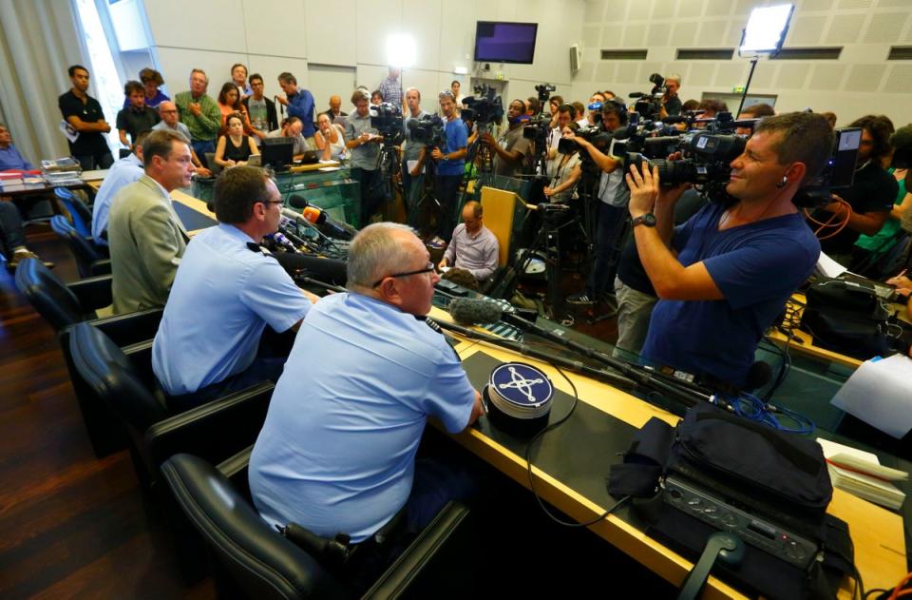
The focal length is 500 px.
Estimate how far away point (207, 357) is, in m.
1.713
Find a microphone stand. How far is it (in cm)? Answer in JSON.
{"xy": [617, 364], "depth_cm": 156.7}
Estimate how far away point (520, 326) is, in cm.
178.3
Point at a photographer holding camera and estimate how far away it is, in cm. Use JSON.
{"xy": [729, 253], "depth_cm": 148.9}
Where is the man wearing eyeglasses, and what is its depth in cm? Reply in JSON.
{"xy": [363, 402], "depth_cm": 120.0}
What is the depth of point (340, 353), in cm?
121.2
